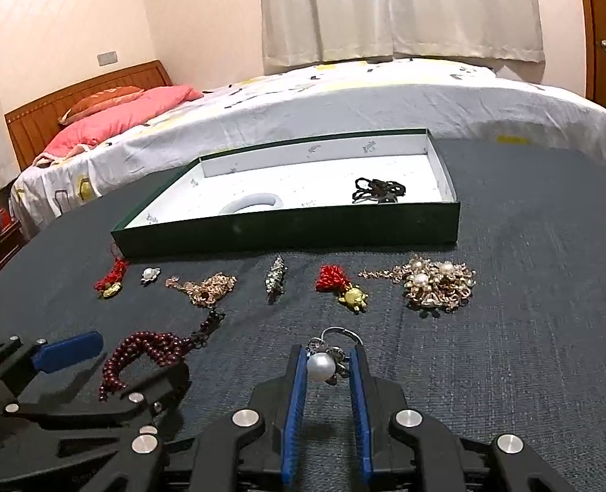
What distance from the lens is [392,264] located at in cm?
22.4

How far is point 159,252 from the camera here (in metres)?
0.304

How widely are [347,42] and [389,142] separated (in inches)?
64.06

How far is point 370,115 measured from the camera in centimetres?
56.7

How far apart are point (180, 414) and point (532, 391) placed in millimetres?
184

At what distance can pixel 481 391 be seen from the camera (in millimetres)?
130

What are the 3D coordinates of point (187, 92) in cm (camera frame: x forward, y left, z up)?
(159.5, 64.1, 85.3)

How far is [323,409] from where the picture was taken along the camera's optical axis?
144 mm

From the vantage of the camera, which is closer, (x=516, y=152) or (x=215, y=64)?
(x=516, y=152)

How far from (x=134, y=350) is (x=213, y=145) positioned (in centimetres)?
58.1

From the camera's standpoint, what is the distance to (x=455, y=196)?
22.1 centimetres

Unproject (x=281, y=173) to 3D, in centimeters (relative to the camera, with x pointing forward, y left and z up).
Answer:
(42.1, 2.8, 9.5)

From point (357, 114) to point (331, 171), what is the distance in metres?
0.247

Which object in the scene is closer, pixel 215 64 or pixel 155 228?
pixel 155 228

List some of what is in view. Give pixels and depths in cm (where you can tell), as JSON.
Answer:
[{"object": "ring", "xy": [324, 365]}, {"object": "bed", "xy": [329, 101], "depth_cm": 58.4}, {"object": "white bangle", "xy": [252, 201]}]

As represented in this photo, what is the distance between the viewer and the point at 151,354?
19.1 cm

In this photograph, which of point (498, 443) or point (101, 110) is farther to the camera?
point (101, 110)

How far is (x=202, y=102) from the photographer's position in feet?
4.122
